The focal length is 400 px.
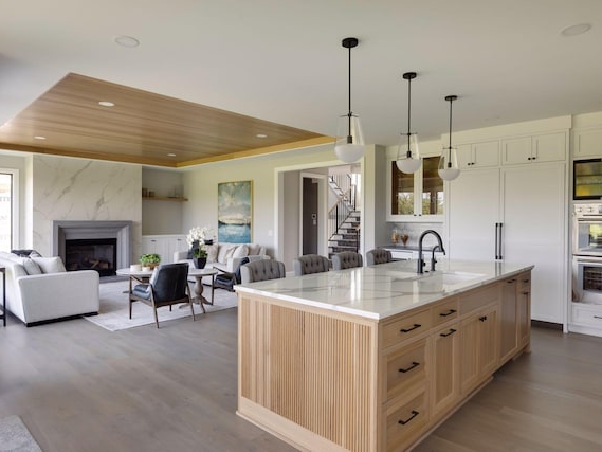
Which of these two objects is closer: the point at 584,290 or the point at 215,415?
the point at 215,415

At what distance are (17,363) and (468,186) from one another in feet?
18.5

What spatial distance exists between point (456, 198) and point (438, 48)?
3190 millimetres

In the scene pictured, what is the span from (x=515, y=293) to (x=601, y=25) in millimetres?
2256

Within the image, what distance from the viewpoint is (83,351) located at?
4.04 metres

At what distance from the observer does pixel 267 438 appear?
2495 millimetres

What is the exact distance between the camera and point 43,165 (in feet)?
26.0

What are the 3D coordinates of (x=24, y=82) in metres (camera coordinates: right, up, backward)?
(-2.53, 1.32, -3.65)

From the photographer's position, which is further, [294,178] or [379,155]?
[294,178]

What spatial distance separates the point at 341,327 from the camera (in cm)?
219

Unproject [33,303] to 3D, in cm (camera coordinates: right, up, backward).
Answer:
(-330, -95, -492)

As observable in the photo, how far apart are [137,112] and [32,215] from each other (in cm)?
441

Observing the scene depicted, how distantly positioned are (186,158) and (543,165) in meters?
6.95

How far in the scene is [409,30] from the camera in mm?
2693

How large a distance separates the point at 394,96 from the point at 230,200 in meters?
5.81

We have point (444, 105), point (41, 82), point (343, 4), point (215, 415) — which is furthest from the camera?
point (444, 105)

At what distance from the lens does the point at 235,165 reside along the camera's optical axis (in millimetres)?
9210

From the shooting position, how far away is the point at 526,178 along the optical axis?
17.0ft

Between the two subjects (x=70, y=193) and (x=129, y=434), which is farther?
(x=70, y=193)

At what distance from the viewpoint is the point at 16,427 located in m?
2.59

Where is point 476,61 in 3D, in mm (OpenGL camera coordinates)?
(1400, 1308, -3239)

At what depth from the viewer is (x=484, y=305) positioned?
3.15m

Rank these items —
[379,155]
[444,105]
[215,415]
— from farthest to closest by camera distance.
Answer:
[379,155] → [444,105] → [215,415]
